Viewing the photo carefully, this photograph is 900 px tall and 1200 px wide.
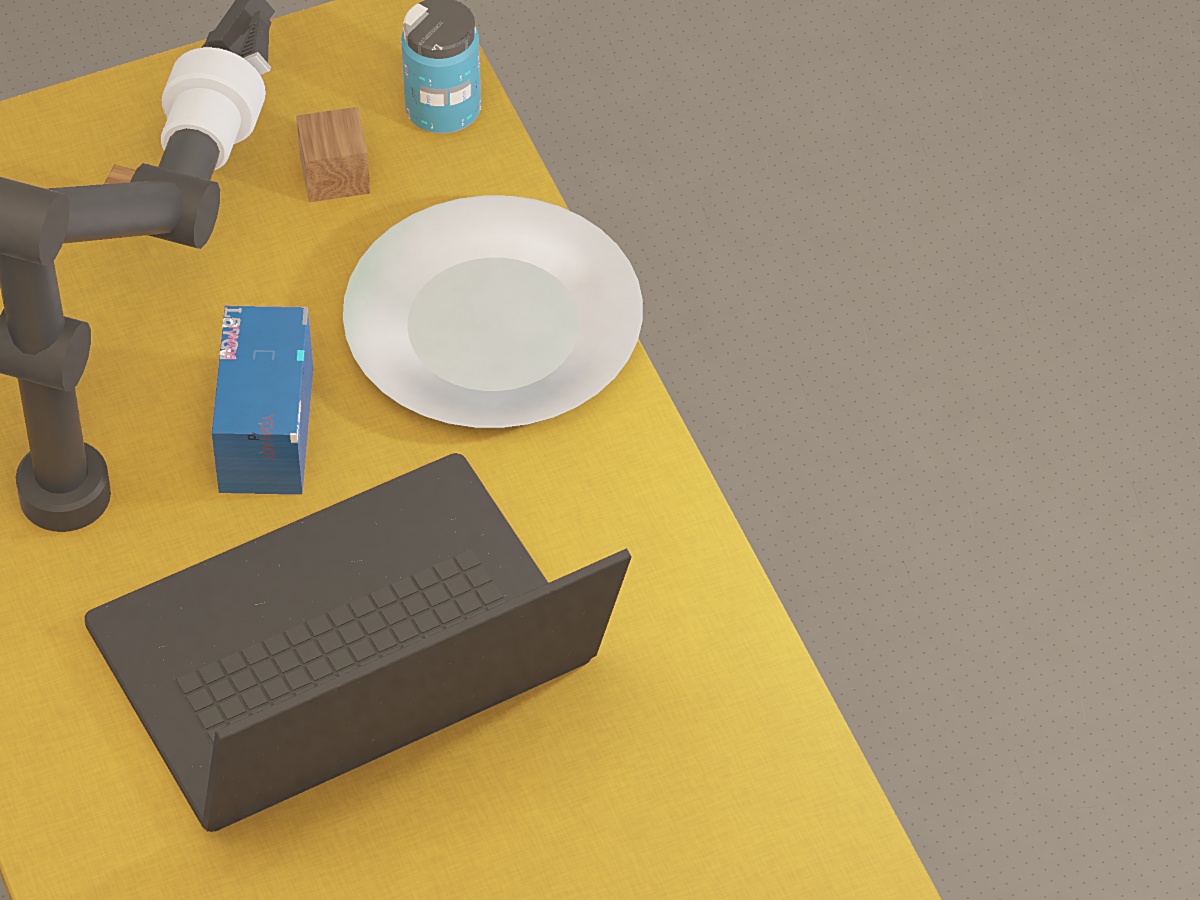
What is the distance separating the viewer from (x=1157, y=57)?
194.16 inches

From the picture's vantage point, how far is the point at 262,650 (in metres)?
3.495

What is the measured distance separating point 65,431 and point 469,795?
43.6 cm

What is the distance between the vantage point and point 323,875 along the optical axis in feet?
11.099

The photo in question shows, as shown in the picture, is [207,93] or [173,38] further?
[173,38]

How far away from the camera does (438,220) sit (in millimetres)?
3758

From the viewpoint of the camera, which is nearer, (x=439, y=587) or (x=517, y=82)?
(x=439, y=587)

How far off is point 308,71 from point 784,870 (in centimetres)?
91.7

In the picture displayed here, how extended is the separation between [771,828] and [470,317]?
0.560 m

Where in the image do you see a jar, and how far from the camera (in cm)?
(441, 66), 376.7 cm

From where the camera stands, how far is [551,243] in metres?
3.752

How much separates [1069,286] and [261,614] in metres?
1.471

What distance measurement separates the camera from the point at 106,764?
11.304 ft

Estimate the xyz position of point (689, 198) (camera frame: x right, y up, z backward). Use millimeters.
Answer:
(97, 274, -4808)

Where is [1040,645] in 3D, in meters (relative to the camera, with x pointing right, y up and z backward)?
(0.443, -0.197, -4.446)

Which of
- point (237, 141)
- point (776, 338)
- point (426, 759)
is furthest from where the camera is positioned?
point (776, 338)

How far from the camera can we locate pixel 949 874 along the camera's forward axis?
14.049 ft

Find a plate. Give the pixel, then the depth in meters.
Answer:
(492, 311), 3.716 meters

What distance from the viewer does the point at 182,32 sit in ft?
16.272
